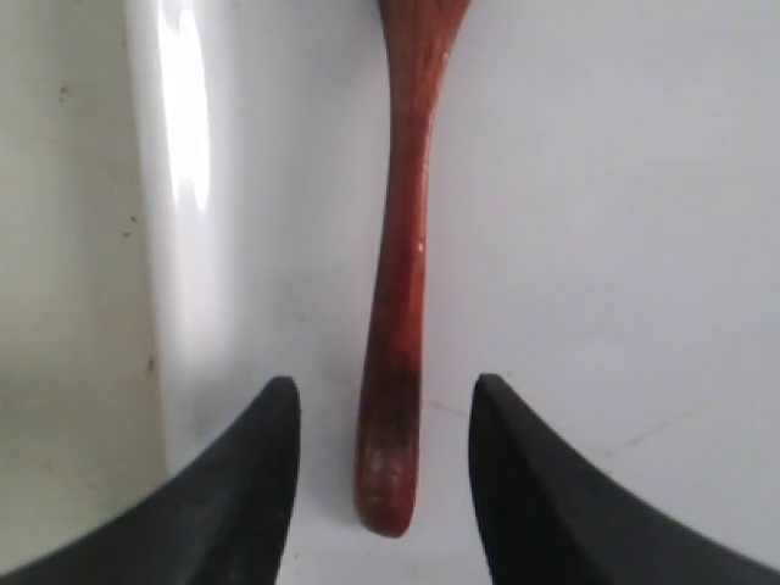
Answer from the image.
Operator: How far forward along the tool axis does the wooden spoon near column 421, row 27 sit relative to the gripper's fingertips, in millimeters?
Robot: Approximately 26 mm.
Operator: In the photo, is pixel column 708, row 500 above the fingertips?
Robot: No.
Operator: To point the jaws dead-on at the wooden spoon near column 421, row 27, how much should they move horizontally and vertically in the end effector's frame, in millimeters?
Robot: Right: 7 mm; up: 74 mm.
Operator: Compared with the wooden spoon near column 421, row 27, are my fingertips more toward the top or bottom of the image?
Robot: Bottom.
